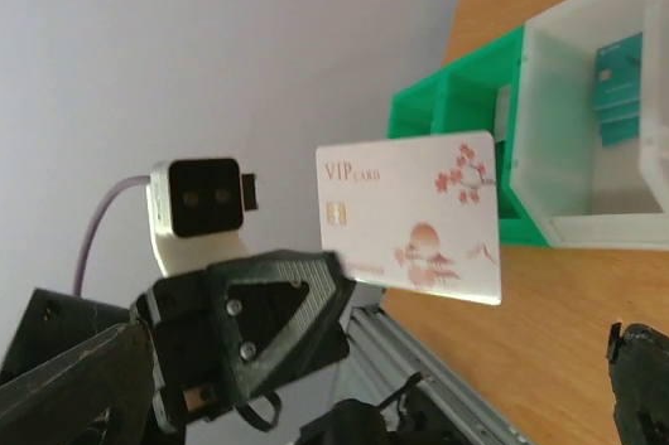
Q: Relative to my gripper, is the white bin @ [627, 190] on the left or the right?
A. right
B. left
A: A.
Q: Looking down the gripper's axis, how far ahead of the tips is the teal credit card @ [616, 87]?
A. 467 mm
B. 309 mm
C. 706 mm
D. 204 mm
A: B.
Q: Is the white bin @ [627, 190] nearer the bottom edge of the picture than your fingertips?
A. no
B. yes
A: A.
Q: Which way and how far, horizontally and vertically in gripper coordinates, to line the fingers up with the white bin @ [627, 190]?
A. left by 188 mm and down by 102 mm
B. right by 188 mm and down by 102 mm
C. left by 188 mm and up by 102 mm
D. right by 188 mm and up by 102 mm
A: B.
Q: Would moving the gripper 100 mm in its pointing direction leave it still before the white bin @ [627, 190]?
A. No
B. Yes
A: B.
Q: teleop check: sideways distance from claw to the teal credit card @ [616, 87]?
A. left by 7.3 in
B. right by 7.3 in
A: B.
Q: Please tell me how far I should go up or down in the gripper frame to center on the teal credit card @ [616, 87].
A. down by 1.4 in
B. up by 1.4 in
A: A.
